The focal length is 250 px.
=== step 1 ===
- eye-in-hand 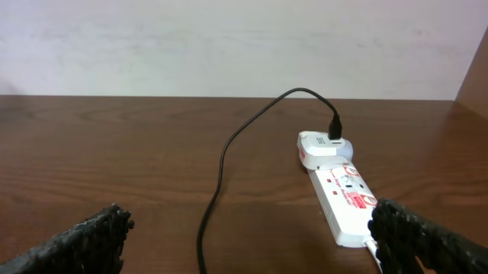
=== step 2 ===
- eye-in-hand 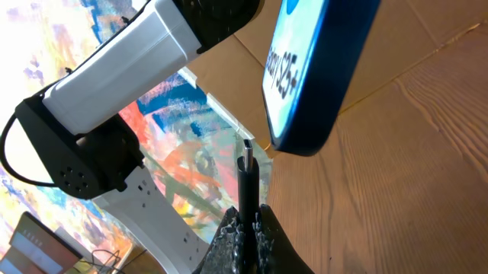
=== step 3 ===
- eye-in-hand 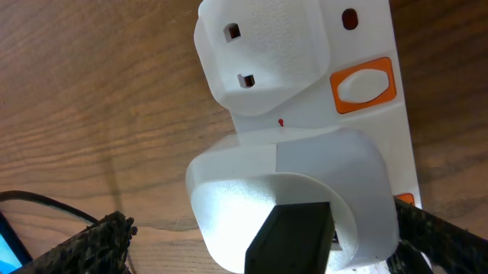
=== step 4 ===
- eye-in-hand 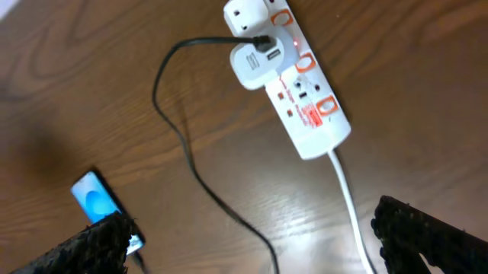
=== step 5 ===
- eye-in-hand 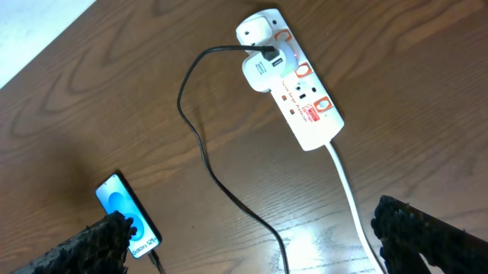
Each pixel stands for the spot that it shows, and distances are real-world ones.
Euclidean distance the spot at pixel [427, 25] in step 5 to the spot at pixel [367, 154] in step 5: 17.9 cm
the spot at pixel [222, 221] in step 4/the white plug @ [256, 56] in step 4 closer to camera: the white plug @ [256, 56] in step 4
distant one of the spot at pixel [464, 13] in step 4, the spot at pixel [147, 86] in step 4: the spot at pixel [147, 86] in step 4
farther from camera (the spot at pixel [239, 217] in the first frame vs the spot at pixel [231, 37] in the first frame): the spot at pixel [231, 37] in the first frame
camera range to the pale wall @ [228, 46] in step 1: 55.5 cm
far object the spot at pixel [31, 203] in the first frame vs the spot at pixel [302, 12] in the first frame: the spot at pixel [302, 12] in the first frame
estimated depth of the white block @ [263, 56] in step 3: 9.0 cm
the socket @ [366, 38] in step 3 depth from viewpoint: 8.2 cm
